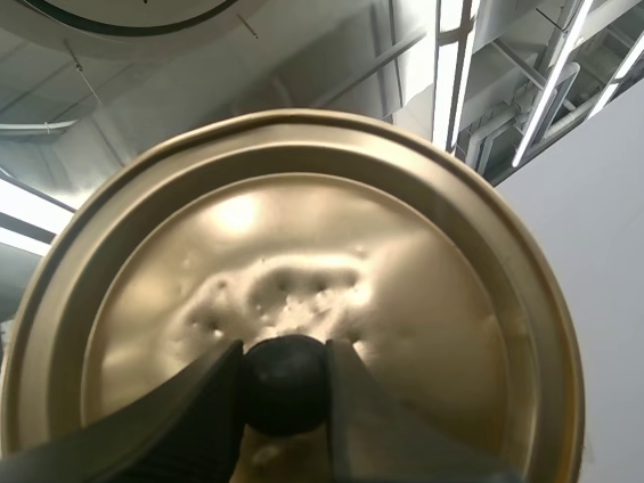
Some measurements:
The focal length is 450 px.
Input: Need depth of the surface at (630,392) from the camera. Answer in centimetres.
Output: Depth: 55.4 cm.
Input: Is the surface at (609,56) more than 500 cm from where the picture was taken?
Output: no
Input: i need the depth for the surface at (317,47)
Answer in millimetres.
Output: About 1492 mm from the camera.
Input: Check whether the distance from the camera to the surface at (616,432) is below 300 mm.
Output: no
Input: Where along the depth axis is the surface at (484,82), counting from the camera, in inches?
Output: Approximately 109.1 in.
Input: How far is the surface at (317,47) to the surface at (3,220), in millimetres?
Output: Close to 1126 mm.
